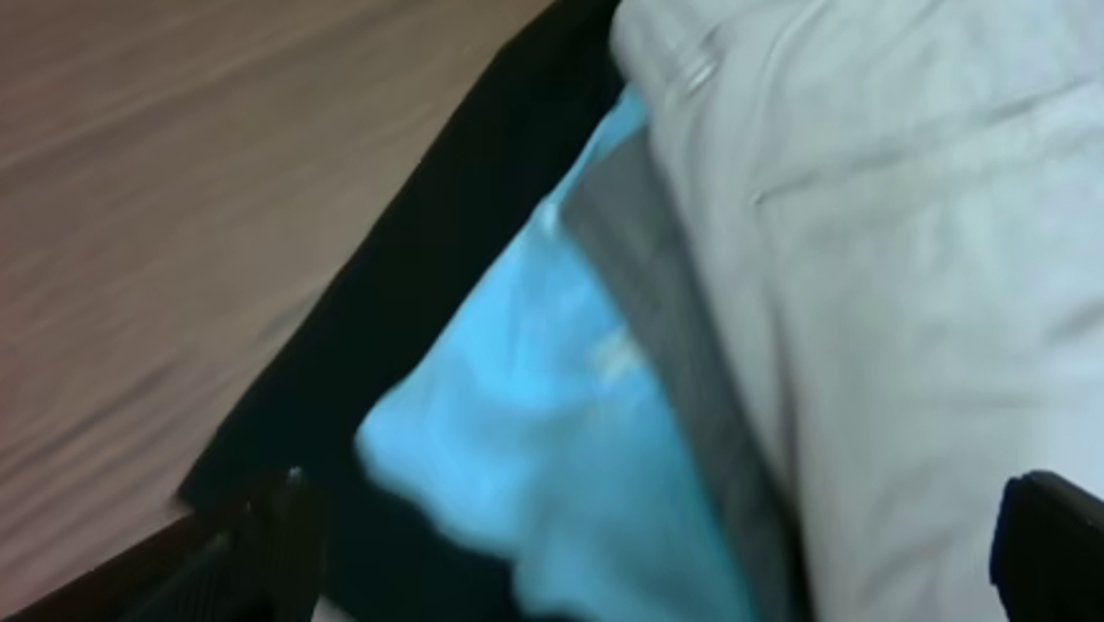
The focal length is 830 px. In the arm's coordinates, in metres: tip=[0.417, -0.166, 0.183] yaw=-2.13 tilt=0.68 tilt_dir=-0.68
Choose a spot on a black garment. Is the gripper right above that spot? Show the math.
Black garment: at (424, 215)
Spot straight below the gripper: (606, 456)
Offset right in the picture ~ -0.065 m
Offset up in the picture ~ 0.080 m
Picture right, in the arm's axes = (cos(yaw), sin(yaw)) = (cos(-2.13), sin(-2.13)) = (-0.531, -0.848)
Picture up, in the arm's axes = (-sin(yaw), cos(yaw)) = (0.848, -0.531)
Move = offset right * picture right + offset up * picture up = -0.065 * (-0.531, -0.848) + 0.080 * (0.848, -0.531) = (0.102, 0.013) m
Target = tip + move = (0.417, -0.166) + (0.102, 0.013) = (0.519, -0.153) m
Length of the move = sqrt(0.102**2 + 0.013**2) = 0.103 m
Lined up (within 0.02 m)? 0.103 >= 0.02, so no
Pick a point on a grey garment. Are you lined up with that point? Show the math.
Grey garment: at (666, 302)
Spot straight below the gripper: (606, 456)
Offset right in the picture ~ 0.017 m
Offset up in the picture ~ 0.046 m
Picture right, in the arm's axes = (cos(yaw), sin(yaw)) = (cos(-2.13), sin(-2.13)) = (-0.531, -0.848)
Picture up, in the arm's axes = (-sin(yaw), cos(yaw)) = (0.848, -0.531)
Move = offset right * picture right + offset up * picture up = 0.017 * (-0.531, -0.848) + 0.046 * (0.848, -0.531) = (0.030, -0.039) m
Target = tip + move = (0.417, -0.166) + (0.030, -0.039) = (0.447, -0.205) m
Length of the move = sqrt(0.030**2 + (-0.039)**2) = 0.049 m
Lined up (within 0.02 m)? 0.049 >= 0.02, so no
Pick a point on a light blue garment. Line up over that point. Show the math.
Light blue garment: at (516, 421)
Spot straight below the gripper: (606, 456)
Offset right in the picture ~ -0.028 m
Offset up in the picture ~ 0.009 m
Picture right, in the arm's axes = (cos(yaw), sin(yaw)) = (cos(-2.13), sin(-2.13)) = (-0.531, -0.848)
Picture up, in the arm's axes = (-sin(yaw), cos(yaw)) = (0.848, -0.531)
Move = offset right * picture right + offset up * picture up = -0.028 * (-0.531, -0.848) + 0.009 * (0.848, -0.531) = (0.022, 0.019) m
Target = tip + move = (0.417, -0.166) + (0.022, 0.019) = (0.439, -0.147) m
Length of the move = sqrt(0.022**2 + 0.019**2) = 0.029 m
Already lined up (within 0.02 m)? 0.029 >= 0.02, so no
